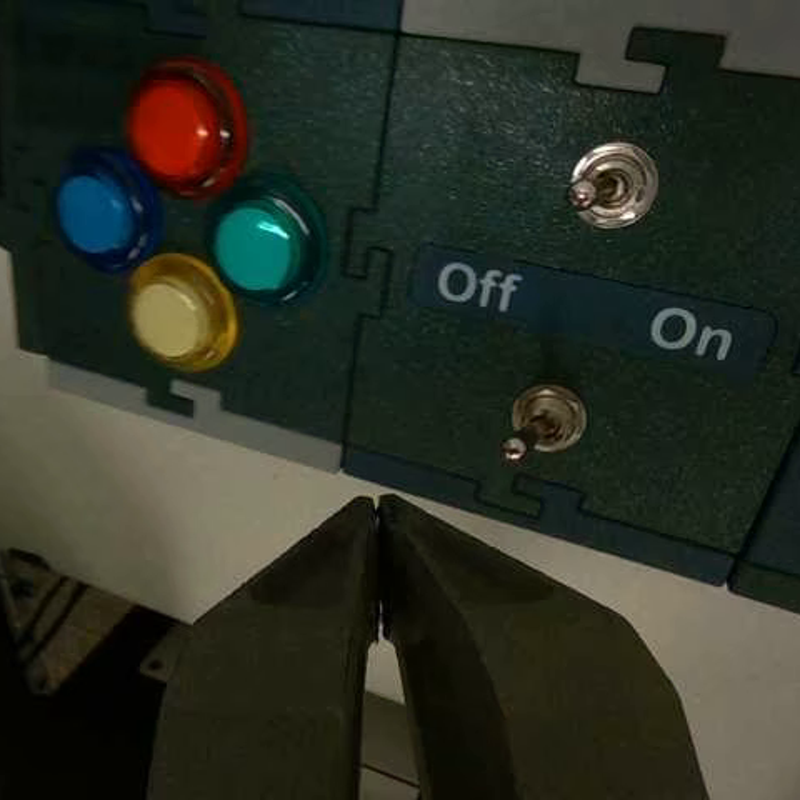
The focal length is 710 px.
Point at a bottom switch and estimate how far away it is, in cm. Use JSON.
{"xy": [542, 422], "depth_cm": 16.7}
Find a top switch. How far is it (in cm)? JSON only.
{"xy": [612, 182], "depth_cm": 14.4}
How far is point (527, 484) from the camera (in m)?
0.177
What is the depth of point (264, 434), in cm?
20.2
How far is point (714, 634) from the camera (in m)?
0.251
